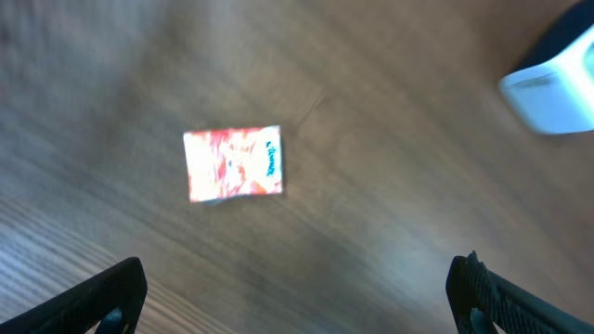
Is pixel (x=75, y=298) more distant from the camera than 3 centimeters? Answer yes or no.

yes

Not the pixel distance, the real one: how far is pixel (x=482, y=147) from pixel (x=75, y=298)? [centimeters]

Looks like 35.0 centimeters.

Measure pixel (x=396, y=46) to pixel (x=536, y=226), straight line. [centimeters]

Best guess: 26.7 centimeters.

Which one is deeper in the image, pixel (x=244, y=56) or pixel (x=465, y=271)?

Pixel (x=244, y=56) is further.

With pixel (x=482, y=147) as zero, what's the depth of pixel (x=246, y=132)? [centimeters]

Just about -8.3 centimeters.

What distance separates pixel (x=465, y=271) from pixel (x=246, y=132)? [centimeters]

They're about 17.8 centimeters apart.

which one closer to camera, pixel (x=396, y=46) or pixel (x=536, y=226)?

Pixel (x=396, y=46), by the look of it.

